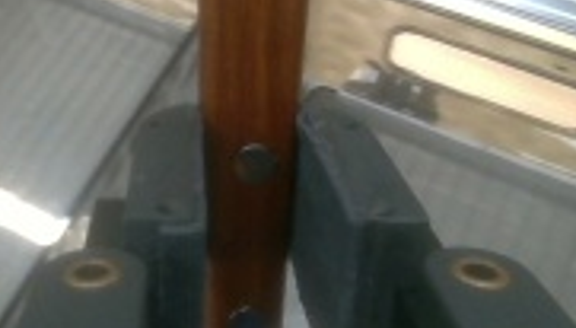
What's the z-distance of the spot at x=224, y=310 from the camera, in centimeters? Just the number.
9.4
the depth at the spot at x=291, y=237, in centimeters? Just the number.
9.5
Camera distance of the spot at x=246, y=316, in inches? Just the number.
3.7
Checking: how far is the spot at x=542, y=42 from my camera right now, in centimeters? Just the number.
27.0
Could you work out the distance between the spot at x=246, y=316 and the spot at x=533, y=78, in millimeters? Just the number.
226
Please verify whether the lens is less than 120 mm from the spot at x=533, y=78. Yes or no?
No.
